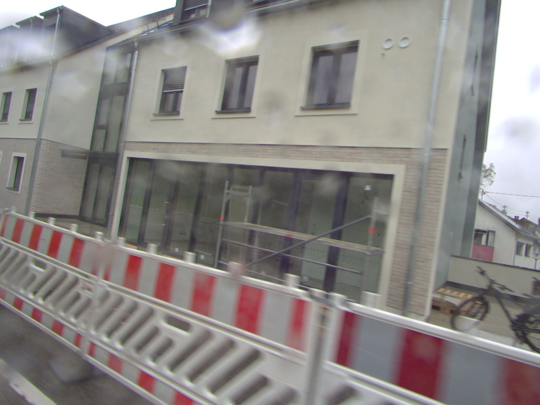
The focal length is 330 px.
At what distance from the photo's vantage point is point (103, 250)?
32.6 ft

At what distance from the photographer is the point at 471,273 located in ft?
35.9

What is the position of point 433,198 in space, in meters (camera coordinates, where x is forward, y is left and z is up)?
(5.46, -2.77, 0.06)

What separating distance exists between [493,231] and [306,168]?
3294 centimetres

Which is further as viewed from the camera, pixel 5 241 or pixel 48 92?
pixel 48 92

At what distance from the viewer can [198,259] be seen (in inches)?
344

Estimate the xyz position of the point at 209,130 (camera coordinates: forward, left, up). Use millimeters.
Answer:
(8693, 1526, 1762)

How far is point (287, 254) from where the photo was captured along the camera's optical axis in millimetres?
6703

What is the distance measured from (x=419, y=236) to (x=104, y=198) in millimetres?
14679

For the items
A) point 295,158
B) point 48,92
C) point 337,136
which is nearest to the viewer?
point 337,136

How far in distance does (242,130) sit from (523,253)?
121 ft

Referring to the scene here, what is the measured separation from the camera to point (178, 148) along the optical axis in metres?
9.31

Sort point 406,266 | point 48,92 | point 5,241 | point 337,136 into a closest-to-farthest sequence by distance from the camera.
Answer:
point 5,241, point 406,266, point 337,136, point 48,92

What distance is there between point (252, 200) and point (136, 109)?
525 centimetres

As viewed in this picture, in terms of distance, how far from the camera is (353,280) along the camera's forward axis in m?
8.61

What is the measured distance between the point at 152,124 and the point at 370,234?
695 cm

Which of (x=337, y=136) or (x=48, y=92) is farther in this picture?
(x=48, y=92)

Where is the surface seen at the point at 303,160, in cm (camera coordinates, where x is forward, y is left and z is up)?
(697, -71, 85)

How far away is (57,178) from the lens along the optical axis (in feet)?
46.9

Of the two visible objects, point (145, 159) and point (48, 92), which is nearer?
point (145, 159)

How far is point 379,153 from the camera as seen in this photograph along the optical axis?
6076mm

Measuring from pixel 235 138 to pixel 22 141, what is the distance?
11.8 metres

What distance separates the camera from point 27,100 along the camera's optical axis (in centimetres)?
1542
